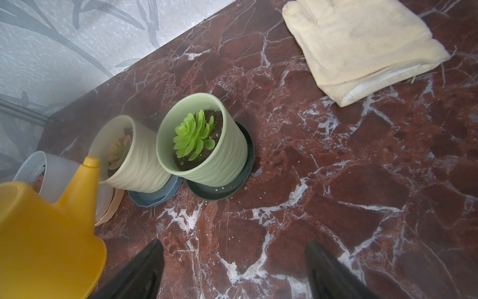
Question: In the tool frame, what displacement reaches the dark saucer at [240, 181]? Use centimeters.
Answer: Shift 0.9cm right, 6.2cm down and 14.3cm forward.

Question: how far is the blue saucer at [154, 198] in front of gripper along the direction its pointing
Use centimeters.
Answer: Looks like 17.5cm.

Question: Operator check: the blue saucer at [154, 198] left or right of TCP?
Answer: Should be left.

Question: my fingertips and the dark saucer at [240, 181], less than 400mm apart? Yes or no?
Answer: Yes

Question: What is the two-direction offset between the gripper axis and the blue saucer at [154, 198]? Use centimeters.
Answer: The gripper should go 14.6cm left and 12.3cm down.

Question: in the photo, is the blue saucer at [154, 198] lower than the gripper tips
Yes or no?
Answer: No.

